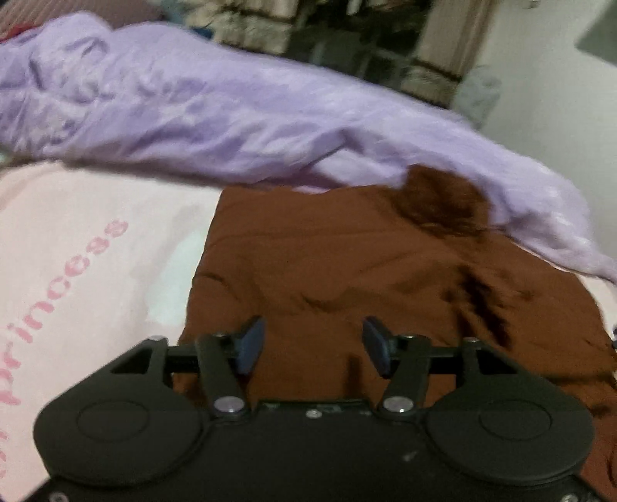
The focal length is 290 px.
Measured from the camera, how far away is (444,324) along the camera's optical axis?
0.207 meters

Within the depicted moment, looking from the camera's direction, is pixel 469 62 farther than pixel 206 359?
Yes

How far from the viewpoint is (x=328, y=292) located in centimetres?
20.4

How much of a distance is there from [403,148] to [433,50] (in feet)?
7.090

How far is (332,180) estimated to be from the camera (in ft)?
1.213

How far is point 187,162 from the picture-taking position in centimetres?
31.6

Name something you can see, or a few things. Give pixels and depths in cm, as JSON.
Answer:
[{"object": "rust-brown cloth garment", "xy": [328, 270], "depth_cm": 22.1}, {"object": "crumpled lilac quilt", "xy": [193, 108], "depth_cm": 34.5}, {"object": "pink printed bed sheet", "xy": [77, 251], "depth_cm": 20.1}]

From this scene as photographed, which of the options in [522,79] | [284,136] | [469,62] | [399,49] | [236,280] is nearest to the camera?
[236,280]

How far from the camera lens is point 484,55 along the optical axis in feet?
5.682

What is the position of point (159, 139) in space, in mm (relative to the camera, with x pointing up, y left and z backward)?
(148, 204, -315)

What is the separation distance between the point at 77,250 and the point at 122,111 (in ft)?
0.765

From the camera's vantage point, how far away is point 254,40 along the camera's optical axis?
165.3cm

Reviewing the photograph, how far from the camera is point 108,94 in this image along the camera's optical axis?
1.201ft

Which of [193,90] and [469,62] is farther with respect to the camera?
[469,62]

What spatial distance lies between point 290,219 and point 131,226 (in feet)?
0.533

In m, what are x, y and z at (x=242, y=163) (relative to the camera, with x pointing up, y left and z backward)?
(0.110, 0.089, -0.335)

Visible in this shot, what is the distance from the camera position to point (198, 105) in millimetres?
356

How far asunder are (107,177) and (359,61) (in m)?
3.260
